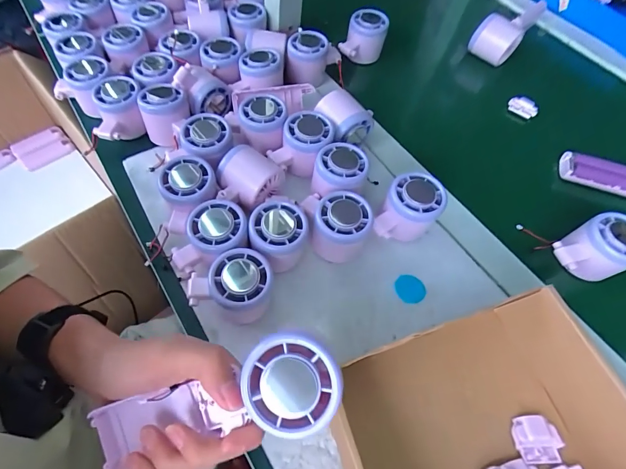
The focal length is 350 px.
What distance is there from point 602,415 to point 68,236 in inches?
24.05

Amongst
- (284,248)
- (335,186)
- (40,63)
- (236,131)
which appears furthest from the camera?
(40,63)

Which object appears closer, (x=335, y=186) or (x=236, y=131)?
(x=335, y=186)

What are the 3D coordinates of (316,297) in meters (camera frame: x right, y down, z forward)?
(0.002, 0.063, 0.358)

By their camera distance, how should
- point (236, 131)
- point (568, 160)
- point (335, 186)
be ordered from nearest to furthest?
point (335, 186) < point (236, 131) < point (568, 160)

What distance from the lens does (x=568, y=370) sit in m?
0.318

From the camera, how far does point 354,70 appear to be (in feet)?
1.835

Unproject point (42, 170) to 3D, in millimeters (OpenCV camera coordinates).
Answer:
(-594, -141, 720)

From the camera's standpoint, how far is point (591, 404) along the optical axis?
0.314 metres

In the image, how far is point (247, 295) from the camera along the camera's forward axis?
0.290 metres

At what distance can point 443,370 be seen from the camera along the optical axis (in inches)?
12.34

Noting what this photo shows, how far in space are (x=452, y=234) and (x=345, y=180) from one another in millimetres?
130

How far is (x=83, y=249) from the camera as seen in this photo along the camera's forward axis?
1.586ft

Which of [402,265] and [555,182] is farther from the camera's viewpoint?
[555,182]

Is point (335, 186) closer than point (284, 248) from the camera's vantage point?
No

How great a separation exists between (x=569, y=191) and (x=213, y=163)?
447mm

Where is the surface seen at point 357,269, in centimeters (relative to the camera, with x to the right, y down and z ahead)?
(4.3, 3.5, 36.2)

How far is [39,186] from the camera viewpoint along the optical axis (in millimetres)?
722

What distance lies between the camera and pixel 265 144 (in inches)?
15.73

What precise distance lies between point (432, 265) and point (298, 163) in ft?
0.588

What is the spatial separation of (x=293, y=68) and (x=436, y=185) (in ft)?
0.913

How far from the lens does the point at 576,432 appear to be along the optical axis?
31.6 centimetres

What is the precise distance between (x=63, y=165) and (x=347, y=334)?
29.05 inches
